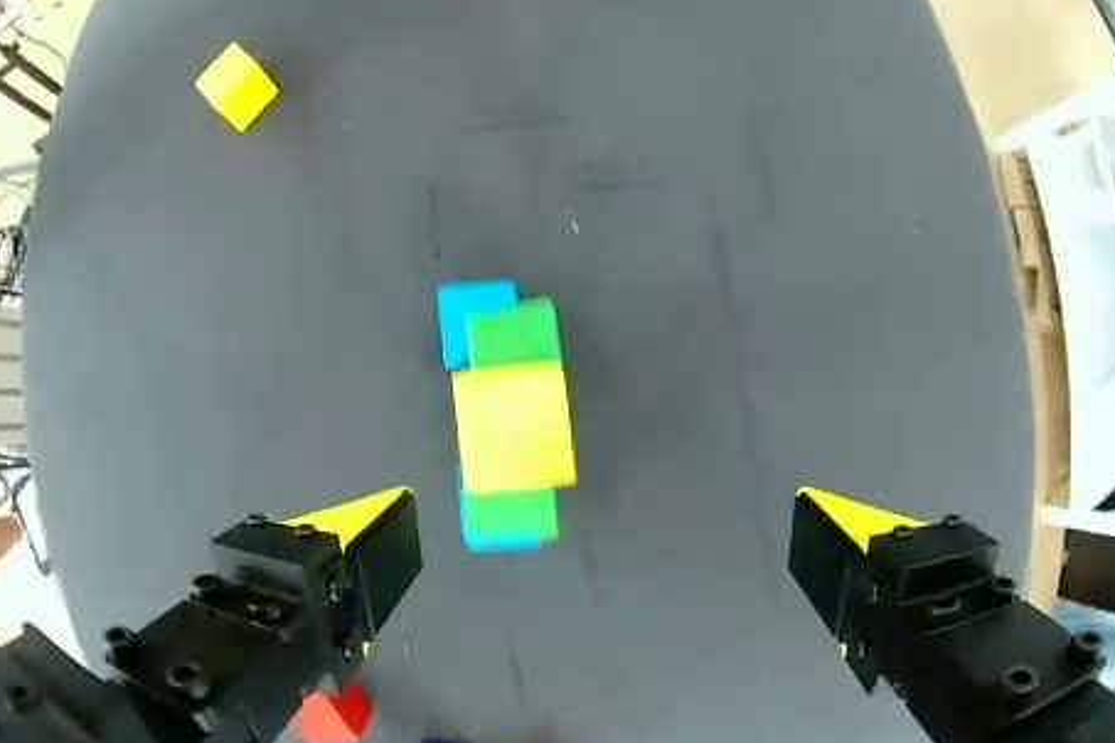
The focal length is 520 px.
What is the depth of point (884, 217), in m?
0.257
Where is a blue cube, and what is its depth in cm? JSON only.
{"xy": [478, 296], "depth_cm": 19.3}
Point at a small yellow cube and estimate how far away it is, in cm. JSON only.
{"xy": [513, 407], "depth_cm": 13.3}
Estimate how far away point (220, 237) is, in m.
0.204
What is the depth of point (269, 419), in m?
0.199
